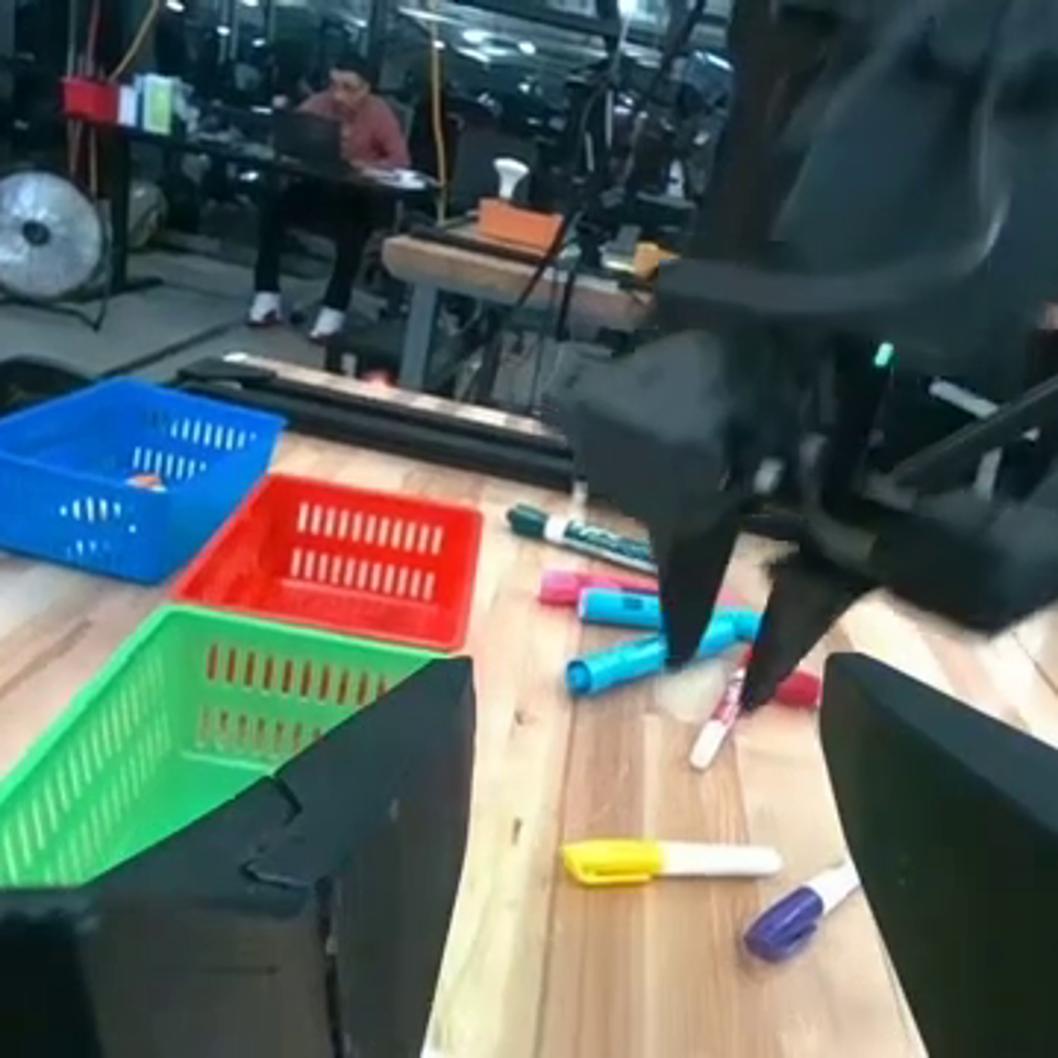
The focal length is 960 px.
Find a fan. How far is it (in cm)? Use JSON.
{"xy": [30, 224], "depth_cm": 349.7}
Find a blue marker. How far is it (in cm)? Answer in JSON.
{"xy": [627, 662], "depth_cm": 47.7}
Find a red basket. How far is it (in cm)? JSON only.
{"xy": [333, 556], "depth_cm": 50.7}
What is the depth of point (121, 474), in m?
0.581
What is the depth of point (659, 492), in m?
0.255
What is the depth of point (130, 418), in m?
0.579
